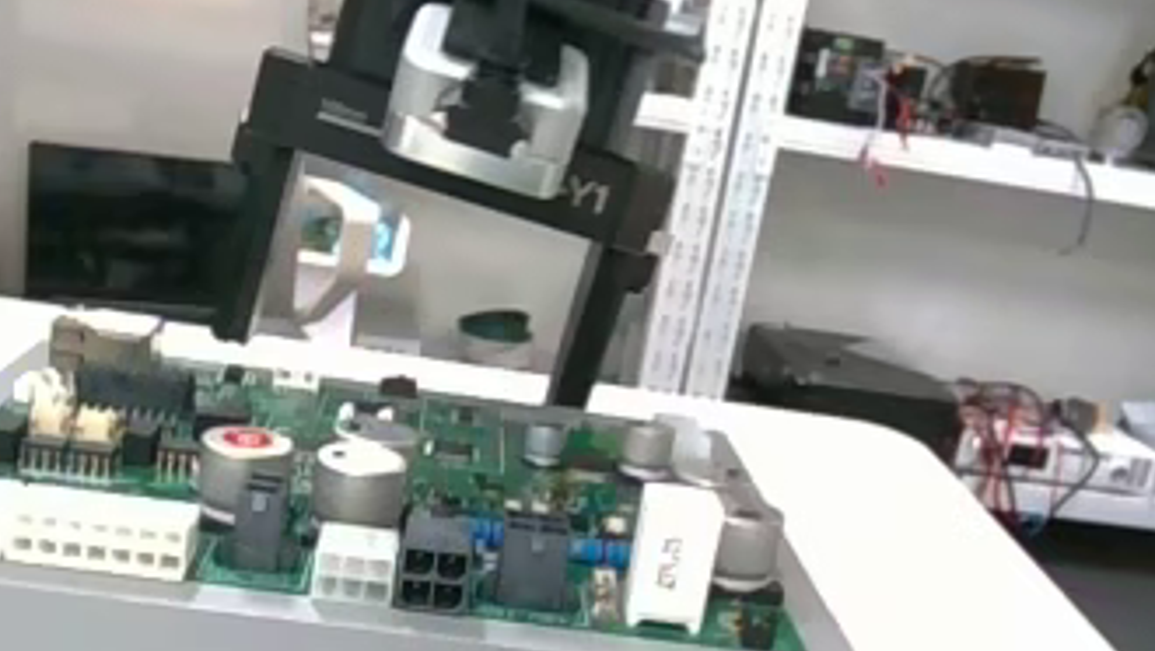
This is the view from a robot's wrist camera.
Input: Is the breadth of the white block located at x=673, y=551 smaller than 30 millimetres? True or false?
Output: true
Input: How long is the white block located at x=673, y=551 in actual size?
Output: 25 millimetres
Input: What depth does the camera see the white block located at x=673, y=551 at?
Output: 251 millimetres
